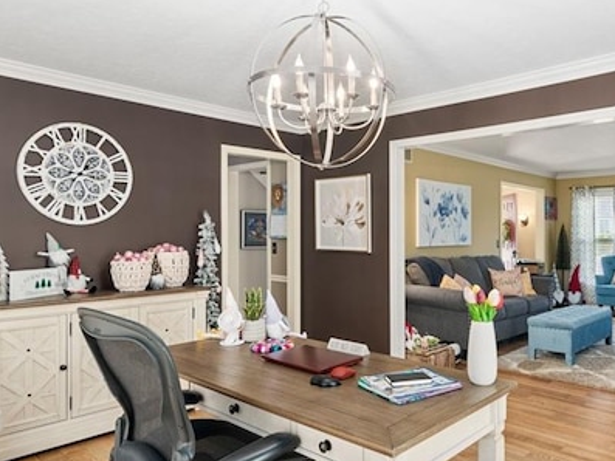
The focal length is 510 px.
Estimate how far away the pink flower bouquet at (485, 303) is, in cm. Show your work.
Edge pixels: (463, 300), (503, 300)
True span ≈ 15.0 cm
Span in the image = 503 - 463 = 40 px
Depth = focal length * true span / span in the image = 510 * 15.0 / 40 = 191.2 cm
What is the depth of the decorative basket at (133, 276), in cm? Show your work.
Edge pixels: (109, 271), (152, 271)
True span ≈ 29.6 cm
Span in the image = 152 - 109 = 43 px
Depth = focal length * true span / span in the image = 510 * 29.6 / 43 = 351.1 cm
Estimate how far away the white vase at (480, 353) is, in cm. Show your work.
Edge pixels: (482, 321), (482, 386)
True span ≈ 24.2 cm
Span in the image = 386 - 321 = 65 px
Depth = focal length * true span / span in the image = 510 * 24.2 / 65 = 189.9 cm
